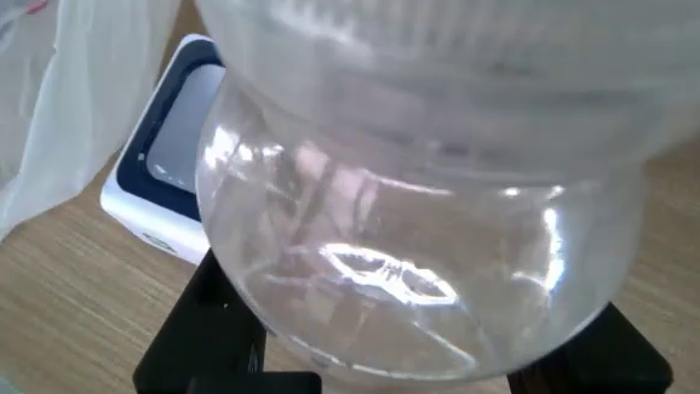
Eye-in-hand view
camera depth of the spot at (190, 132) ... 18.9 cm
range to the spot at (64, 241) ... 22.9 cm
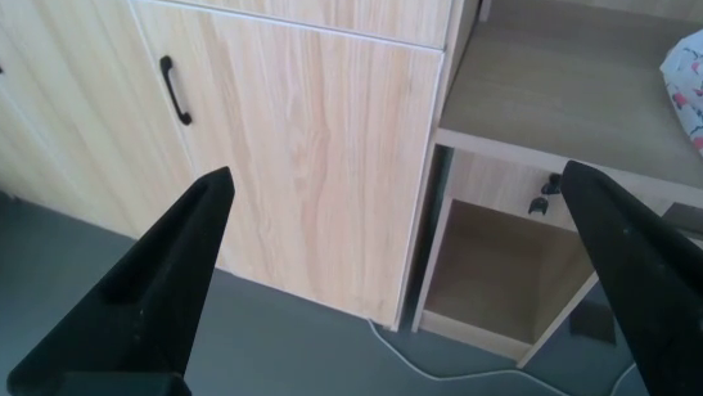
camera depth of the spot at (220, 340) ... 107.8 cm
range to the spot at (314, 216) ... 79.7 cm
